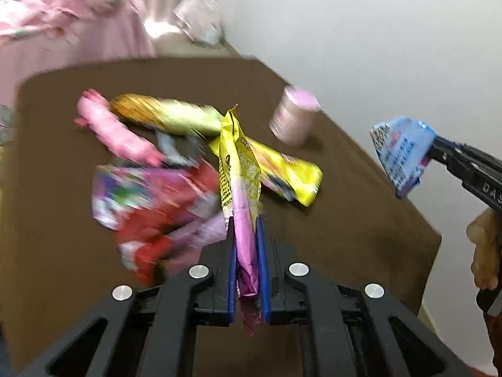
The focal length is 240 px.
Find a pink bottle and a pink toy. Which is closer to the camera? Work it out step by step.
Pink bottle: at (294, 115), depth ≈ 32.5 cm
Pink toy: at (93, 108), depth ≈ 25.8 cm
Depths: 25.8 < 32.5
Answer: pink toy
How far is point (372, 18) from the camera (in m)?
0.645
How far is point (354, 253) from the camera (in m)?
0.237
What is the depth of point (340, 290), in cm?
6.8
